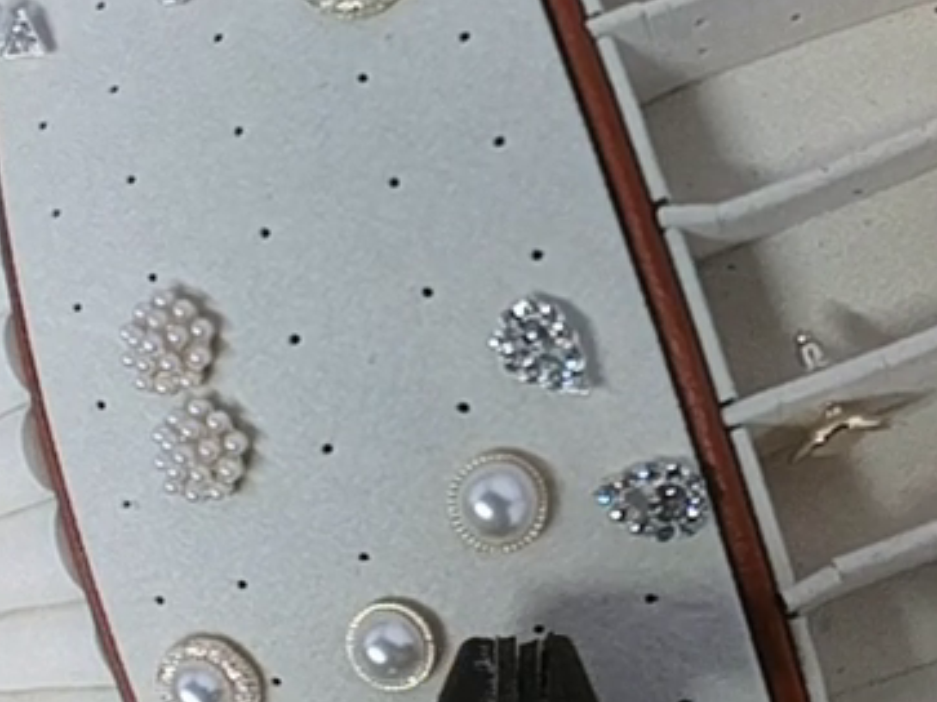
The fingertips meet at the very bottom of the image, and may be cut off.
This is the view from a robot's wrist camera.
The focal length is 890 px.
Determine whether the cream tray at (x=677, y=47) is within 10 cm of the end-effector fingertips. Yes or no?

yes

